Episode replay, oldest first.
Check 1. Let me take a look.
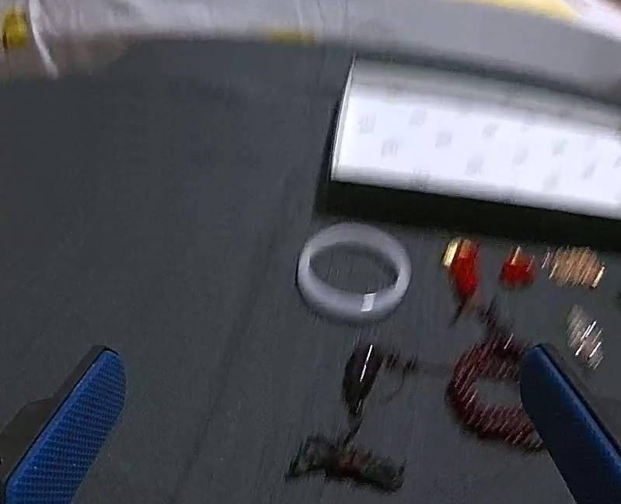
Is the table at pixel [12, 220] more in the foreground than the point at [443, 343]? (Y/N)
N.
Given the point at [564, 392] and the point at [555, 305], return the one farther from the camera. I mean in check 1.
point at [555, 305]
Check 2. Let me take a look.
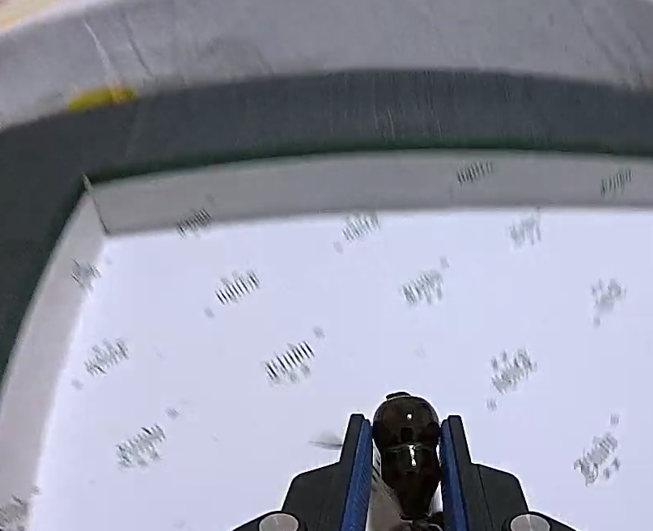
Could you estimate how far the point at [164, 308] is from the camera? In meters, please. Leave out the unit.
0.192
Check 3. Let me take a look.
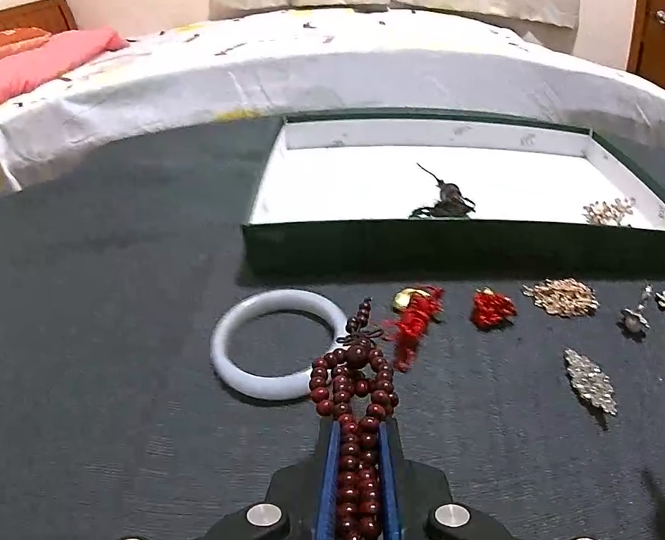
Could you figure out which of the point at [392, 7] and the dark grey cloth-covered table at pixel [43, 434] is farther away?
point at [392, 7]
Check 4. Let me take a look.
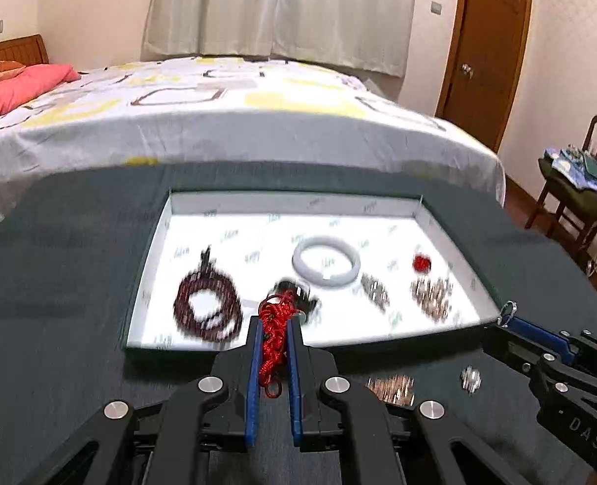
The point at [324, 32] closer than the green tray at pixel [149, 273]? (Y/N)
N.
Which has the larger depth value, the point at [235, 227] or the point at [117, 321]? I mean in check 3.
point at [235, 227]
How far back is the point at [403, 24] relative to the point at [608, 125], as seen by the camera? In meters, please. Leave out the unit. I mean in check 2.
0.056
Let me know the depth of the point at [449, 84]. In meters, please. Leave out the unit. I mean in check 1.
0.472
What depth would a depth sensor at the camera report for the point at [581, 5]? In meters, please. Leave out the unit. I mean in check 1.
0.713
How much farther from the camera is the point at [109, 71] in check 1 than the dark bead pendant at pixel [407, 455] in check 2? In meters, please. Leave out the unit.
0.400
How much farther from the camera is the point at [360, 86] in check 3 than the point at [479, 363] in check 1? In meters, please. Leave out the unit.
0.340
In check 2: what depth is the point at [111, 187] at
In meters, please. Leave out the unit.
0.214
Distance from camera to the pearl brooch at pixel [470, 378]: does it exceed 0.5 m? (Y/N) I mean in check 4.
N.
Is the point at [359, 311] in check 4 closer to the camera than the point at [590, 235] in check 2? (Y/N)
N.
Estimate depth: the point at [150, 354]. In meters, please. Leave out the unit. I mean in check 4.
0.173
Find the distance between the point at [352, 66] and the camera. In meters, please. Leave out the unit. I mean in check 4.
1.666
